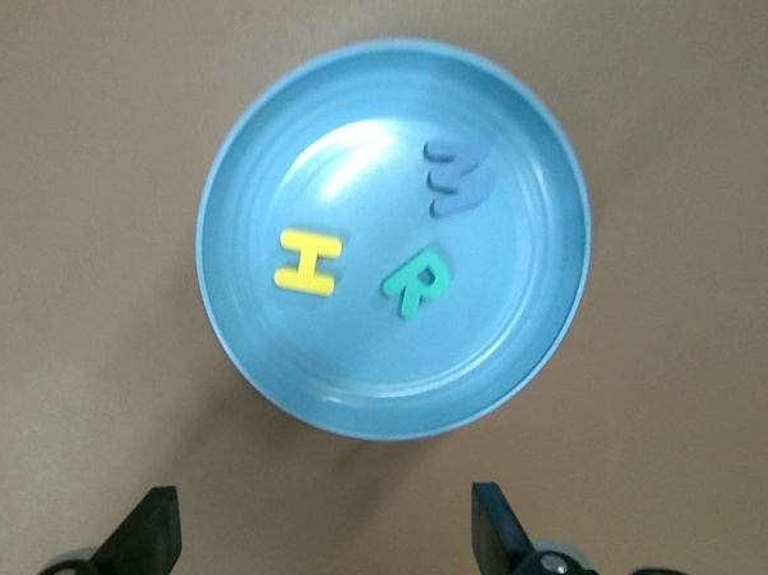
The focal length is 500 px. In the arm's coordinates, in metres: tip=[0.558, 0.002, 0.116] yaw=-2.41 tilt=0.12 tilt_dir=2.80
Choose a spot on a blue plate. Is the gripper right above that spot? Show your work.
Blue plate: at (243, 340)
Spot straight below the gripper: (325, 372)
Gap right in the picture ≈ -0.042 m
Gap up in the picture ≈ 0.023 m
Picture right, in the arm's axes = (cos(yaw), sin(yaw)) = (cos(-2.41), sin(-2.41)) = (-0.744, -0.668)
Picture up, in the arm's axes = (-sin(yaw), cos(yaw)) = (0.668, -0.744)
Move = gap right * picture right + gap up * picture up = -0.042 * (-0.744, -0.668) + 0.023 * (0.668, -0.744) = (0.047, 0.011) m
Goal = tip + move = (0.558, 0.002) + (0.047, 0.011) = (0.605, 0.013) m
Length of the move = sqrt(0.047^2 + 0.011^2) = 0.048 m
Lined up (within 0.02 m)? 0.048 >= 0.02, so no
